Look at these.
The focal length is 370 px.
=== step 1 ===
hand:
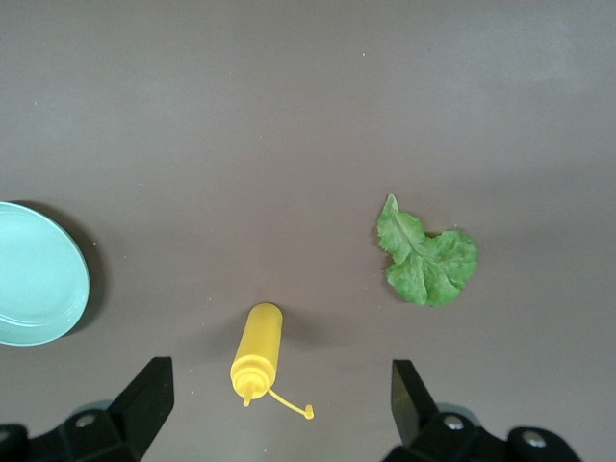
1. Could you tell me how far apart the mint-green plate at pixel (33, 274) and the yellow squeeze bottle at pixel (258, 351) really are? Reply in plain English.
Approximately 33.8 cm.
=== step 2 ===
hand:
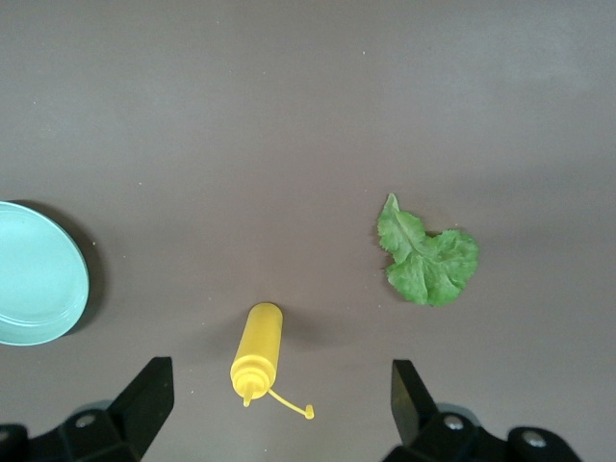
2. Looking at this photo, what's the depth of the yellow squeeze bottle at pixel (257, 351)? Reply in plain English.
39.6 cm, roughly.
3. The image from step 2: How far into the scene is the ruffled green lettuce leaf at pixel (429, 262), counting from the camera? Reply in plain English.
I'd say 48.8 cm.
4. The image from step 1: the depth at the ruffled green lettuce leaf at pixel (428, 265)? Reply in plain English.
It's roughly 49.1 cm from the lens.
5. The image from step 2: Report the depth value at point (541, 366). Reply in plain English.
It's about 54.8 cm away.
